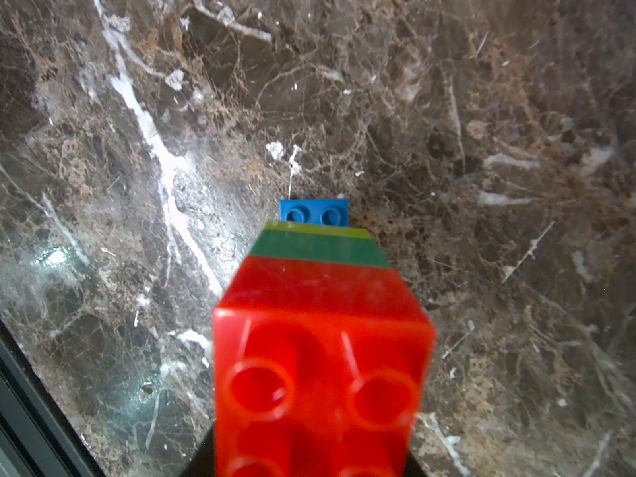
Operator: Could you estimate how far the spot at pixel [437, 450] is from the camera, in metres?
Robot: 0.16
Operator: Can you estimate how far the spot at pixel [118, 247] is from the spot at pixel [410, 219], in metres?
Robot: 0.17
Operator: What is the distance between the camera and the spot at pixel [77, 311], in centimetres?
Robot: 16
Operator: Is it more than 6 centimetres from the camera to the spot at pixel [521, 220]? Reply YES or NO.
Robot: YES
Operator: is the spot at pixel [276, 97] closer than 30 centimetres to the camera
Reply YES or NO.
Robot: YES
